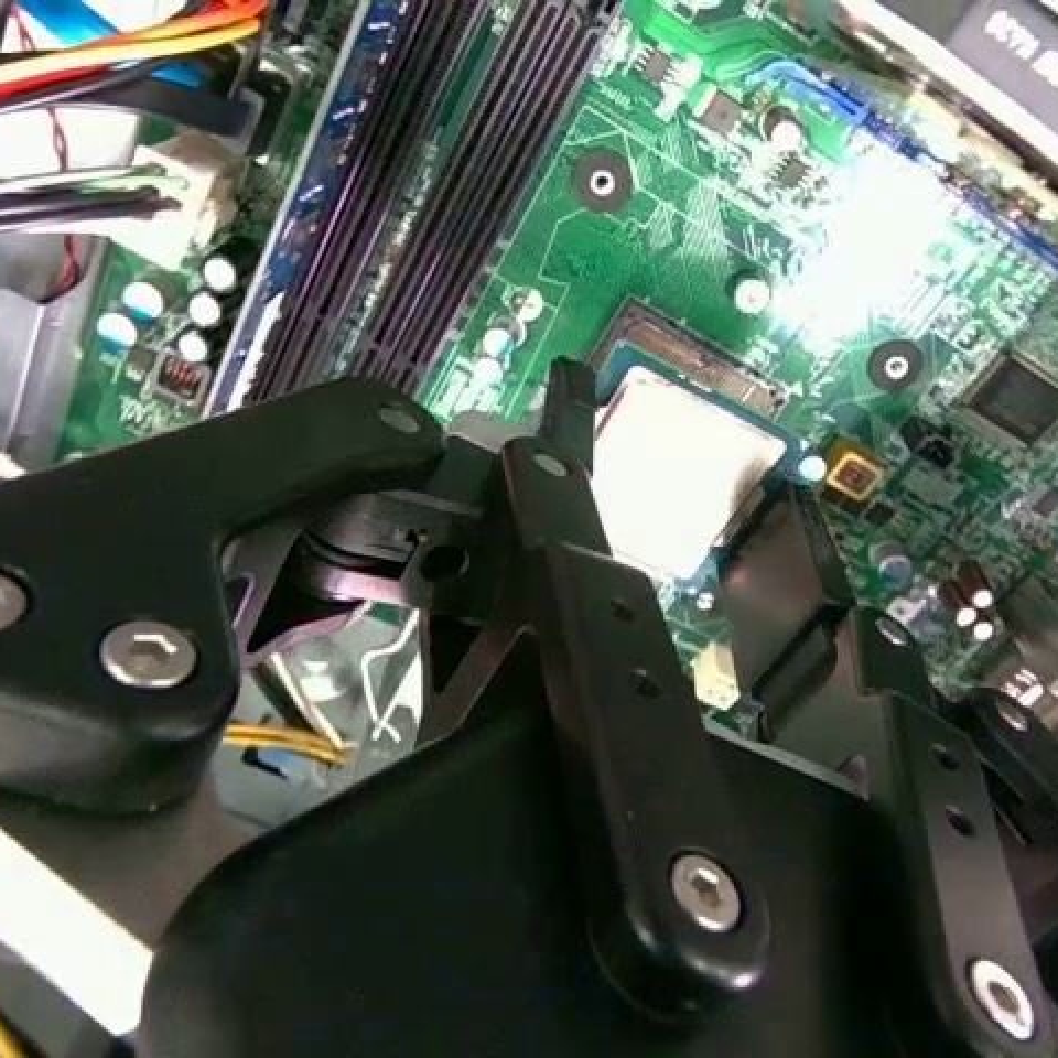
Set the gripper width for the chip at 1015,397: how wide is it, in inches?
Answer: 0.6 inches
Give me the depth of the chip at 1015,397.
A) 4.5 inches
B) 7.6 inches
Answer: B
